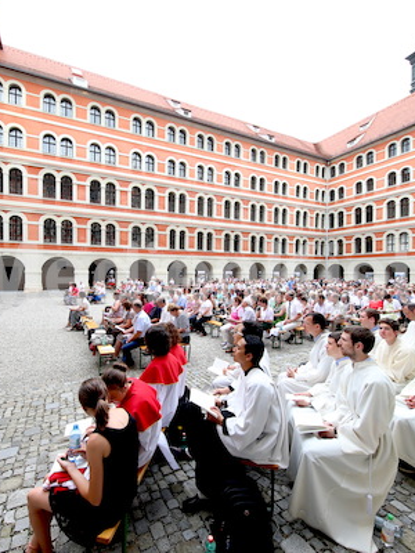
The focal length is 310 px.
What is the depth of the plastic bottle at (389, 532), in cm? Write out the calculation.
Edges: (388, 513), (392, 548)
Physical size ~ 29.5 cm
Size in the image = sqrt((392 - 388)**2 + (548 - 513)**2) = 35 px
Depth = focal length * physical size / size in the image = 310 * 29.5 / 35 = 261.3 cm
